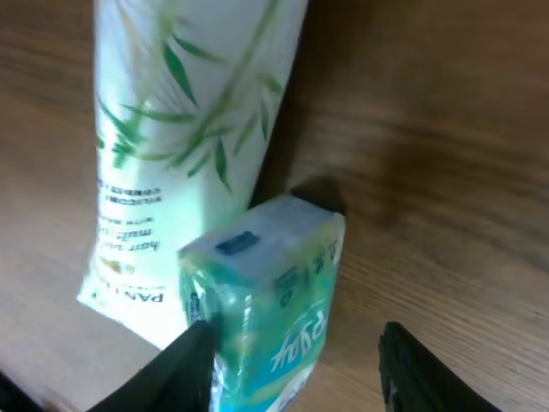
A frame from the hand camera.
pack position in the image:
column 269, row 302
farther object (pixel column 151, row 302 | pixel column 112, row 148):
pixel column 151, row 302
camera depth of the tube at column 177, row 150:
9.8 cm
